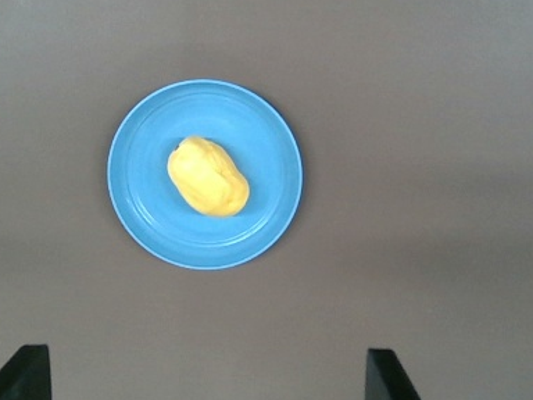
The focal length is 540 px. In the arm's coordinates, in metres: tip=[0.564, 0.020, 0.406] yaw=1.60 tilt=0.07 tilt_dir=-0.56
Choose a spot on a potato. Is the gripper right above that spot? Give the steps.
Potato: pixel (208, 178)
Spot straight below the gripper: (250, 155)
Gap right in the image ≈ -0.038 m
Gap up in the image ≈ -0.015 m
Image right, in the arm's axes = (cos(yaw), sin(yaw)) = (cos(1.60), sin(1.60)) = (-0.029, 1.000)
Image up, in the arm's axes = (-sin(yaw), cos(yaw)) = (-1.000, -0.029)
Move = gap right × image right + gap up × image up = -0.038 × (-0.029, 1.000) + (-0.015) × (-1.000, -0.029) = (0.016, -0.038) m
Goal = tip + move = (0.564, 0.020) + (0.016, -0.038) = (0.580, -0.018) m
Length of the move = √(0.016² + (-0.038)²) = 0.041 m
Lined up (within 0.02 m)? 0.041 ≥ 0.02, so no
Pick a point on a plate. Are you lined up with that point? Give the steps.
Plate: pixel (135, 193)
Spot straight below the gripper: (250, 155)
Gap right in the image ≈ -0.122 m
Gap up in the image ≈ -0.040 m
Image right, in the arm's axes = (cos(yaw), sin(yaw)) = (cos(1.60), sin(1.60)) = (-0.029, 1.000)
Image up, in the arm's axes = (-sin(yaw), cos(yaw)) = (-1.000, -0.029)
Move = gap right × image right + gap up × image up = -0.122 × (-0.029, 1.000) + (-0.040) × (-1.000, -0.029) = (0.044, -0.121) m
Goal = tip + move = (0.564, 0.020) + (0.044, -0.121) = (0.608, -0.101) m
Length of the move = √(0.044² + (-0.121)²) = 0.129 m
Lined up (within 0.02 m)? 0.129 ≥ 0.02, so no
